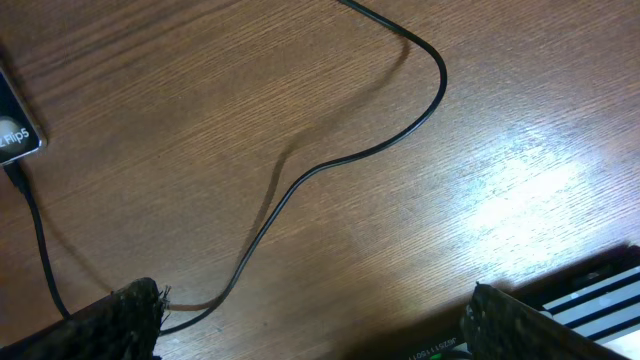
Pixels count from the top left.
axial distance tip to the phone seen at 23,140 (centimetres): 16.9
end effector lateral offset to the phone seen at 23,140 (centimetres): 23.3 to the left
